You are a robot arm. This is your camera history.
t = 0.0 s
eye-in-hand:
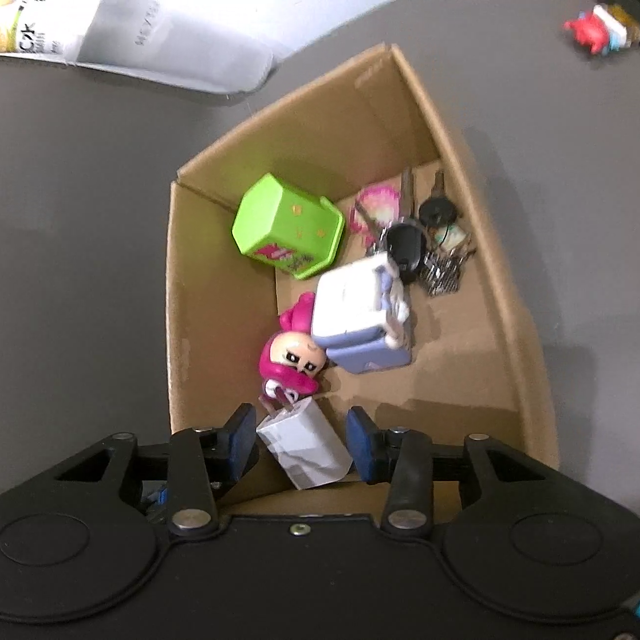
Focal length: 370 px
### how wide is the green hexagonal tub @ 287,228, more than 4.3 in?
Nope.

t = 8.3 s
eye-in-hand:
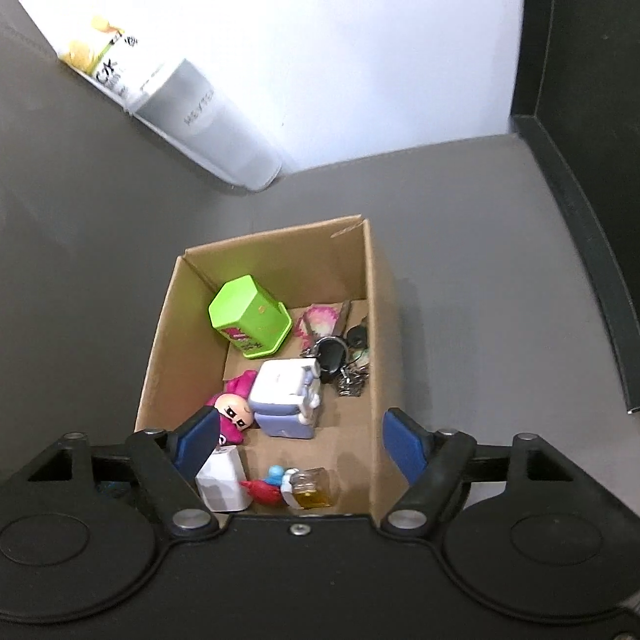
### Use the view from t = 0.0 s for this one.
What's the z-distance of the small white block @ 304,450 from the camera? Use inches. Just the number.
7.3

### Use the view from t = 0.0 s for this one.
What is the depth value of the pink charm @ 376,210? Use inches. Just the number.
8.3

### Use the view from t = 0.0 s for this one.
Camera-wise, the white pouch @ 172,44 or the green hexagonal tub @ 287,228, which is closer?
green hexagonal tub

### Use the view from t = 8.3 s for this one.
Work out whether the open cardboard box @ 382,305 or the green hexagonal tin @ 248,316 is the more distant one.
green hexagonal tin

